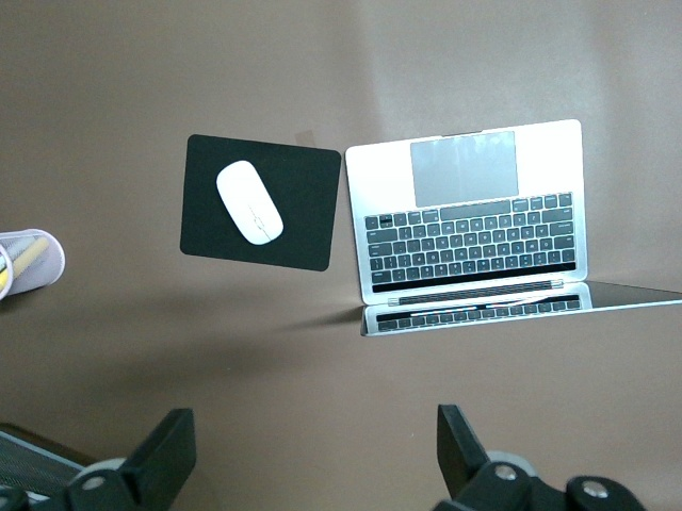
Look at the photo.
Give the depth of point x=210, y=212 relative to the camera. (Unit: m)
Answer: 0.555 m, roughly.
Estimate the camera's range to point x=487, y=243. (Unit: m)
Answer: About 0.547 m from the camera.
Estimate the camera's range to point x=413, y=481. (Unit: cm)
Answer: Roughly 59.9 cm.
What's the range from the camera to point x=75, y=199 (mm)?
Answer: About 559 mm from the camera.
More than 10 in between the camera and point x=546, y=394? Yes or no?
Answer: Yes
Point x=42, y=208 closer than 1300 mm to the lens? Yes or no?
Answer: Yes
